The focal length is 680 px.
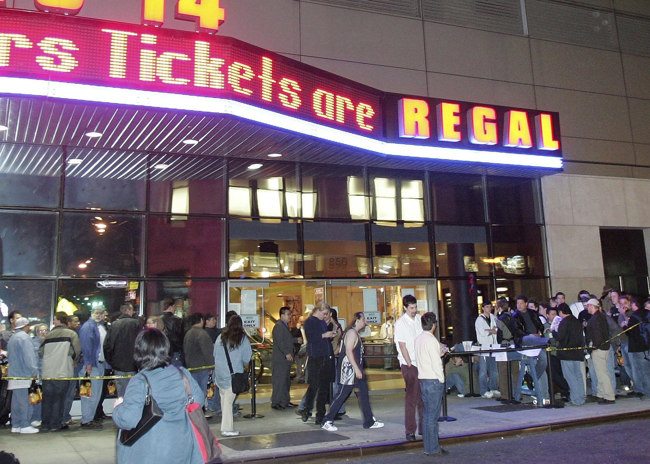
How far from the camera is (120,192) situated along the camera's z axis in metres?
14.3

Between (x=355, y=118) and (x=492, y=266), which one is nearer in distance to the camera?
(x=355, y=118)

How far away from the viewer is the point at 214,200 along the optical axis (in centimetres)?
1508

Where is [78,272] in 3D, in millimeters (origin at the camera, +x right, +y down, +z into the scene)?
(-4958, 817, 13467)

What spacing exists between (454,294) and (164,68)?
10.0 meters

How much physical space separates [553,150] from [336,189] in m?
5.56

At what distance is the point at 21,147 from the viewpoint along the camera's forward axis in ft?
42.8

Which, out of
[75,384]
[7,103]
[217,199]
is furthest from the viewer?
[217,199]

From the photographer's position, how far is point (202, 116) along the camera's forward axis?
37.5 ft

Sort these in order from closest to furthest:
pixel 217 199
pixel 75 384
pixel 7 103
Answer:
pixel 7 103 → pixel 75 384 → pixel 217 199

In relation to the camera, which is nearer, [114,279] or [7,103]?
[7,103]

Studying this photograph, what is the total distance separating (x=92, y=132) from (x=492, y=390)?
31.6 ft

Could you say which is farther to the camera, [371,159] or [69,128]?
[371,159]

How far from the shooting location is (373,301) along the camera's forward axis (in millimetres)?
16757

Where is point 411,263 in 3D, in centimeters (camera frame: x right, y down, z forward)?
(214, 77, 1727)

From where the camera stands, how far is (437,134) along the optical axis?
15678 mm

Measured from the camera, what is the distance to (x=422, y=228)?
1760 cm

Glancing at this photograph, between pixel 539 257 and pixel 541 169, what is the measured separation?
100 inches

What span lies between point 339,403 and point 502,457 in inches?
112

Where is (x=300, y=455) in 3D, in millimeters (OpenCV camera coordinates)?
(-344, 2983, 9342)

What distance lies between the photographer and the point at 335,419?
11701 millimetres

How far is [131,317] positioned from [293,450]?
3.62 metres

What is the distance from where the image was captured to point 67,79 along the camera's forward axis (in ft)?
33.3
